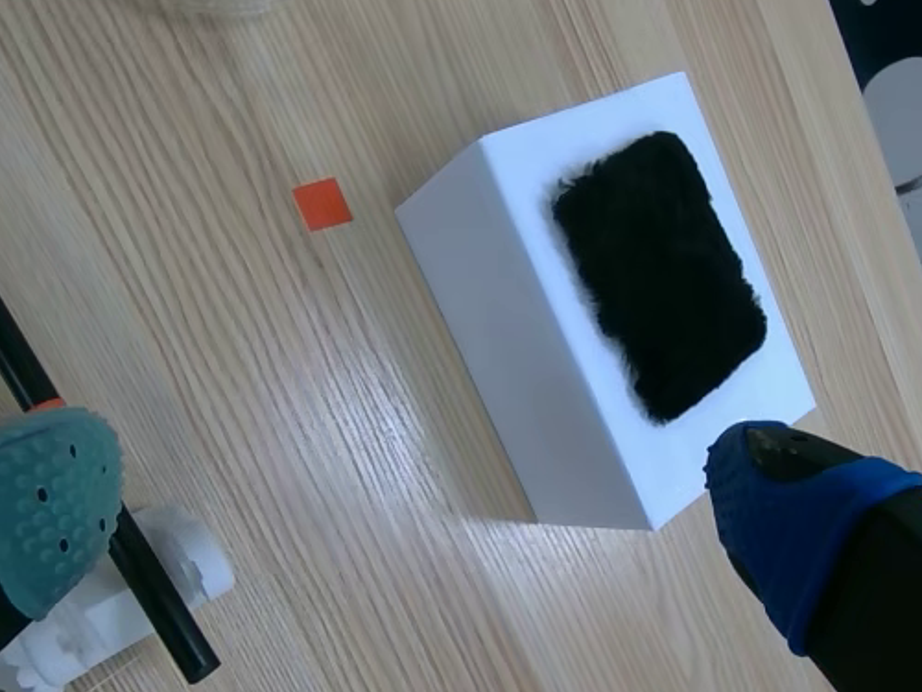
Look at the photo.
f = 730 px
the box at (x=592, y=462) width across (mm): 127
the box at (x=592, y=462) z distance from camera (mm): 276
